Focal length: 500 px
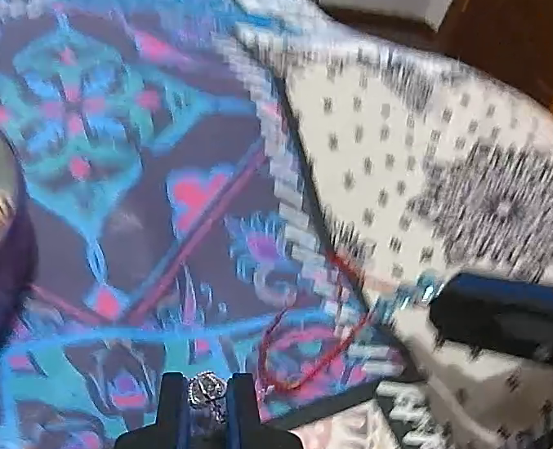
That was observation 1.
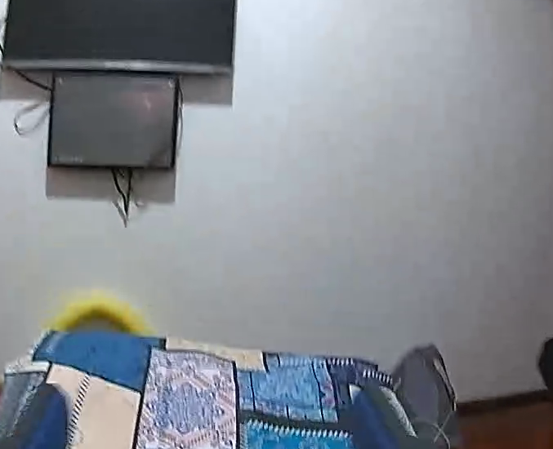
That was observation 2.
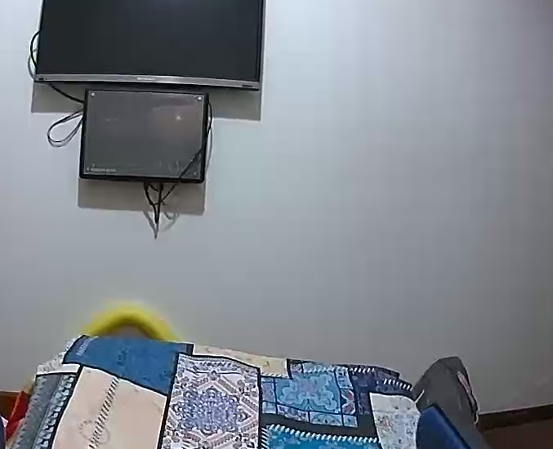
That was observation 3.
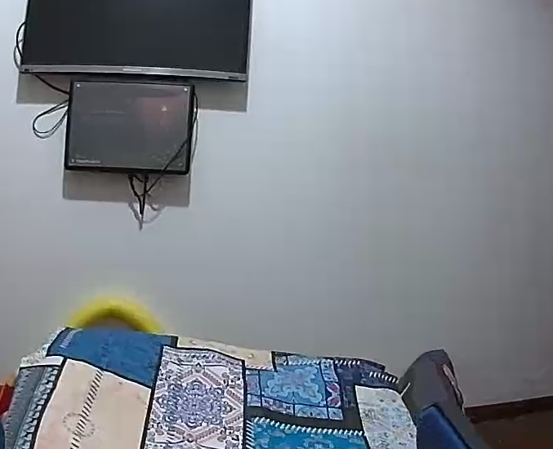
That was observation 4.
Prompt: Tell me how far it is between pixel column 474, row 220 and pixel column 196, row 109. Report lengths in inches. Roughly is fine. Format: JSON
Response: {"result_in": 45}

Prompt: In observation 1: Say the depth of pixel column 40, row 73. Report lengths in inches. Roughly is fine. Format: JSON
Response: {"result_in": 8}

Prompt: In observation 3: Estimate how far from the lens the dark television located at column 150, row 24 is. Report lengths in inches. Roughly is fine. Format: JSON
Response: {"result_in": 59}

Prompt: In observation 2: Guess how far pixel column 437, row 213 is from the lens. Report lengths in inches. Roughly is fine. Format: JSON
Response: {"result_in": 73}

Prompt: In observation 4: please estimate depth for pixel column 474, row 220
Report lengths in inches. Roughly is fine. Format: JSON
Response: {"result_in": 75}

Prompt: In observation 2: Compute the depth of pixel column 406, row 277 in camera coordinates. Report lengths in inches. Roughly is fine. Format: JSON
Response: {"result_in": 73}

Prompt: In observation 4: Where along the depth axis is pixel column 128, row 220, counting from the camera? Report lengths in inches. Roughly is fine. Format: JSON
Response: {"result_in": 63}

